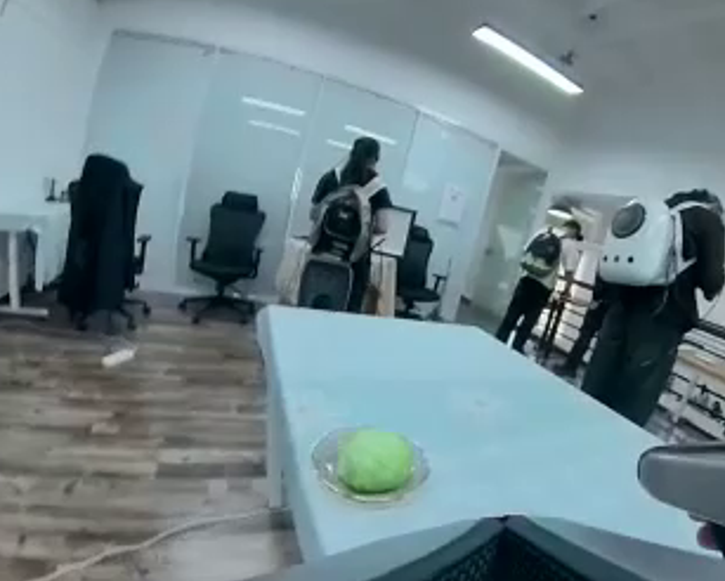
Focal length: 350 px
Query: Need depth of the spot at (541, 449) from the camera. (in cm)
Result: 54.3
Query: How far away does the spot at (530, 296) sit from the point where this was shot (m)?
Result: 3.241
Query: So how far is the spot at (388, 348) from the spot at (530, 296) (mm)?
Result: 2751
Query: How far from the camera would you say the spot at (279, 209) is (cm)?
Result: 376.8
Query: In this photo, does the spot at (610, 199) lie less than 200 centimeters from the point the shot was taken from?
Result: no
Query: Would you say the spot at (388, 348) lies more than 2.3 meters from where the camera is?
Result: no
